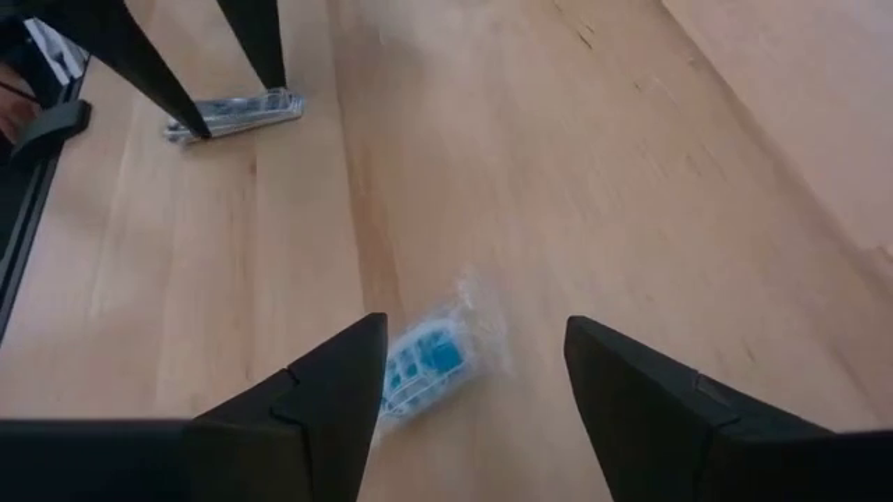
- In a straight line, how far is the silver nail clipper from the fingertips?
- 184 millimetres
